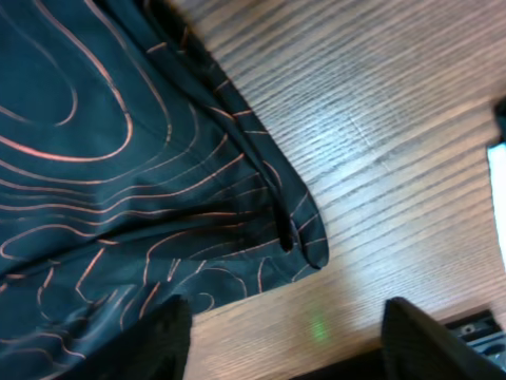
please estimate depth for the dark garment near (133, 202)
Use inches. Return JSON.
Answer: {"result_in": 6}
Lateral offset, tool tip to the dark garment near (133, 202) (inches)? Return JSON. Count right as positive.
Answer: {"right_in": -3}
